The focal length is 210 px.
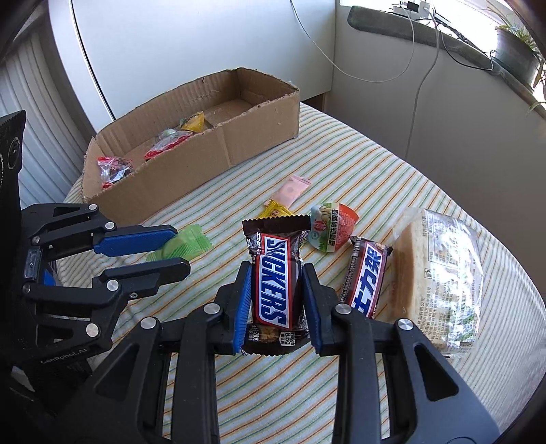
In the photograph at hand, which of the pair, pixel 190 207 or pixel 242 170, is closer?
pixel 190 207

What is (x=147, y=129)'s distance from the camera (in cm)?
26.3

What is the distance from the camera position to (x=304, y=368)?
0.386ft

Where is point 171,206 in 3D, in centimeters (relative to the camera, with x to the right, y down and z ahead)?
(-10.6, -0.9, 20.0)

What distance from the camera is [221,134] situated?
0.582 ft

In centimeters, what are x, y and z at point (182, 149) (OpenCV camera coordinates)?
(-7.8, -5.7, 16.1)

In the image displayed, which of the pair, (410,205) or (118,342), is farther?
(410,205)

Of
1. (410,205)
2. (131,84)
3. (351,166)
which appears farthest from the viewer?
(131,84)

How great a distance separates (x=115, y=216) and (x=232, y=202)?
0.390 feet

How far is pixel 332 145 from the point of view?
0.23 meters

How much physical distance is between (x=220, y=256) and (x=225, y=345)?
0.11 meters

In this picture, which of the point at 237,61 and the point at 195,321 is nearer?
the point at 195,321

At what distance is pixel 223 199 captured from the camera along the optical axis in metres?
0.20

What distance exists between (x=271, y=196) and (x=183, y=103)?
0.731 ft

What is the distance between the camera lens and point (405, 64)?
34.4cm

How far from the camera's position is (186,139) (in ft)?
0.52

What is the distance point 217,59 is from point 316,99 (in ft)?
1.37

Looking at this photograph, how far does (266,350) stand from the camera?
9.7 cm

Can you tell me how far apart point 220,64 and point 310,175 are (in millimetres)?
328

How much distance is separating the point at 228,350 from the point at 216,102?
0.35 m

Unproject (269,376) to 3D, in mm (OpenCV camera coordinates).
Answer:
(-3, 111, 114)

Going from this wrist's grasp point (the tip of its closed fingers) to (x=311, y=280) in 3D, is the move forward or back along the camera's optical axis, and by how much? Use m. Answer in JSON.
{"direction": "back", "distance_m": 0.029}

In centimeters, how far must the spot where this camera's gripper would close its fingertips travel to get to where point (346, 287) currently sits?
5.1

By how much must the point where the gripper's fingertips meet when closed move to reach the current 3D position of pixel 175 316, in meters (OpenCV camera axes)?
(-0.079, 0.044, 0.010)

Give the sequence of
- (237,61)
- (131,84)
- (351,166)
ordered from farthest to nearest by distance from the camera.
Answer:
(237,61) → (131,84) → (351,166)

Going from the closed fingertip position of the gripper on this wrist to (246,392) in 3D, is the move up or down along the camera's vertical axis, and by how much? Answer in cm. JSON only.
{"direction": "down", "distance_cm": 8.7}

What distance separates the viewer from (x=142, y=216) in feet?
0.60
